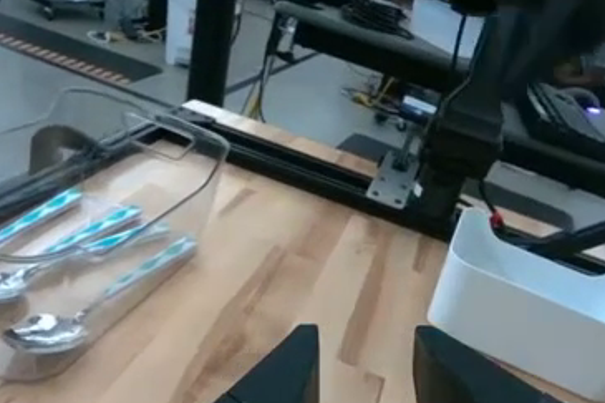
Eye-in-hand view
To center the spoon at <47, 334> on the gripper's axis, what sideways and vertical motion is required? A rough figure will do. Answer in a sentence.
It's 20 cm left and 13 cm down in the gripper's frame.
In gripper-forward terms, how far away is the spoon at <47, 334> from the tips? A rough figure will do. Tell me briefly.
24 cm along the approach axis.
